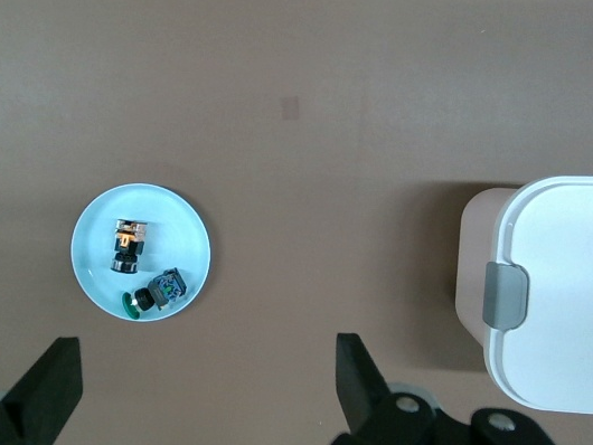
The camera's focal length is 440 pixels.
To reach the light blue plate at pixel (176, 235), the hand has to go left.
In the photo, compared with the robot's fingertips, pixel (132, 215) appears higher.
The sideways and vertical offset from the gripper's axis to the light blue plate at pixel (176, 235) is 7cm left and 5cm down.
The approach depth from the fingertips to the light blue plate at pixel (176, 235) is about 41cm.
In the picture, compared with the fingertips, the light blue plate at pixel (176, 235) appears higher.
